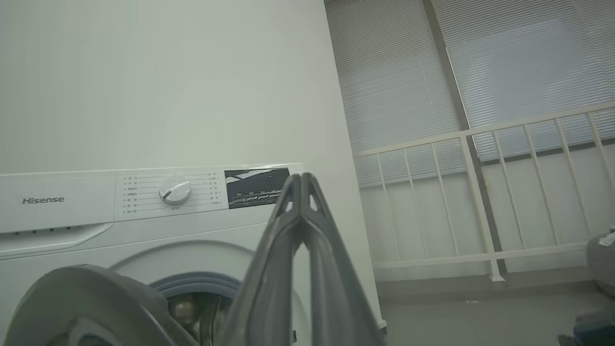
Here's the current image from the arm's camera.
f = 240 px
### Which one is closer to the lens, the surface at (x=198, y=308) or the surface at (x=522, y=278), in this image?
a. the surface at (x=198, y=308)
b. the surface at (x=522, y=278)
a

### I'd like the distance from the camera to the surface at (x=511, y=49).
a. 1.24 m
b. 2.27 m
a

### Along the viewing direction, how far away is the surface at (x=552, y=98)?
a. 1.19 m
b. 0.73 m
a

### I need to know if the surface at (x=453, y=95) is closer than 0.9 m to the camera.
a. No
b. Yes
a

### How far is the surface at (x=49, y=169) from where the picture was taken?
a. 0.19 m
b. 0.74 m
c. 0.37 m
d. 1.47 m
c

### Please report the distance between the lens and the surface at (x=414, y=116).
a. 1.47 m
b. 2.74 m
a

